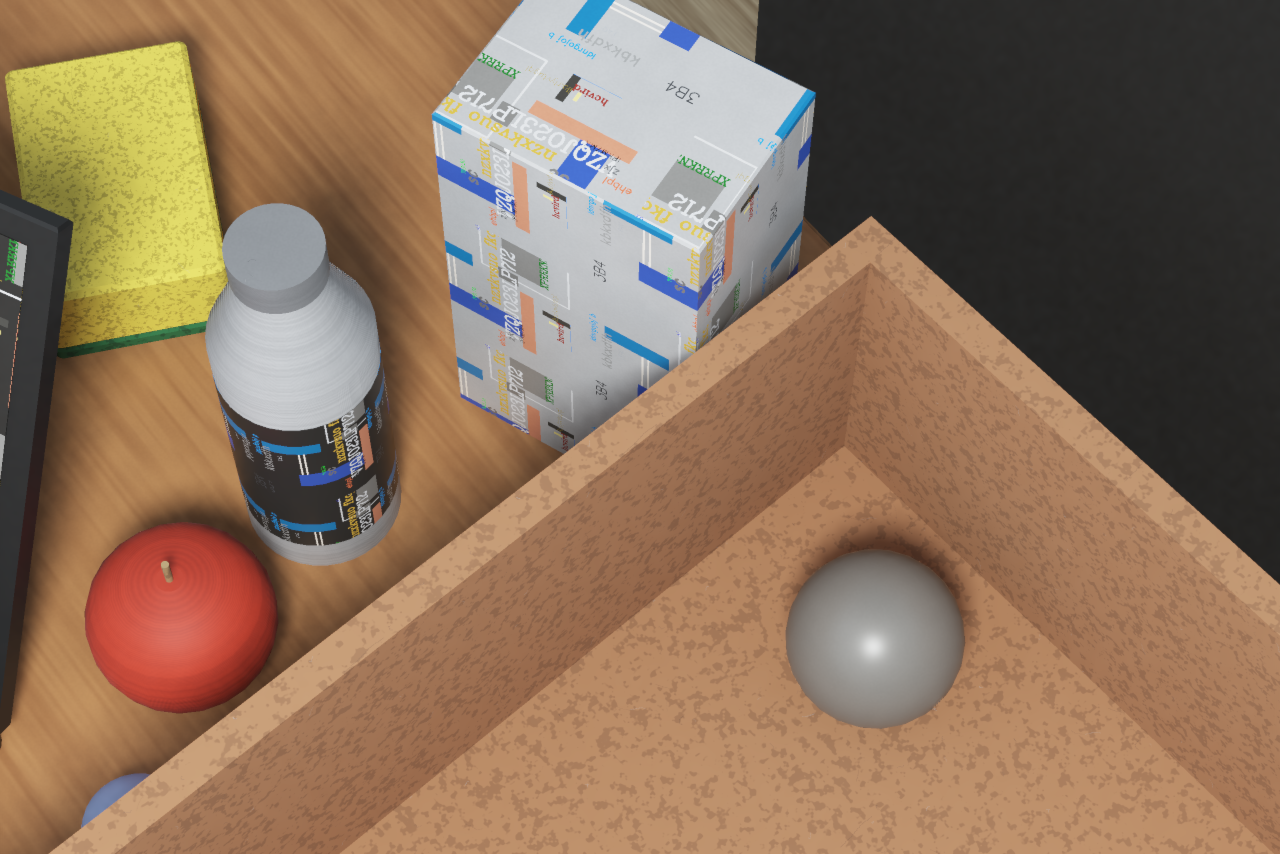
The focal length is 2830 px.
The camera depth at the bottle at <302, 391> is 845 mm.
The box at <609, 206> sits 811 mm from the camera.
From the viewpoint of this photo, the ball at <875, 638> is 868 mm away.
Between the sponge at <123, 192> and the point at <337, 709>, the lens is nearest to the point at <337, 709>.
The camera sees the point at <1067, 817> at a depth of 898 mm.
The range from the camera to the point at <1237, 788> is 884 mm.
In the comparison between the point at <575, 365> and the point at <381, 49>, the closer to the camera is the point at <575, 365>.
